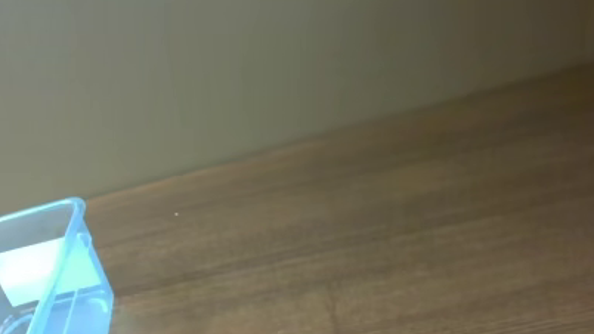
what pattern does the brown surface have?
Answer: wood grain
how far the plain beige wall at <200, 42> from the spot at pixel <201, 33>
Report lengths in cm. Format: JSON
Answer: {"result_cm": 1.0}
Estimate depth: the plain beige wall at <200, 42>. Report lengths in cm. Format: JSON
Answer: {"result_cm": 57.1}
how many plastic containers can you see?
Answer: one
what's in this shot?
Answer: A translucent light-blue plastic container sits at the lower left on a brown wooden surface, with a plain wall behind it.
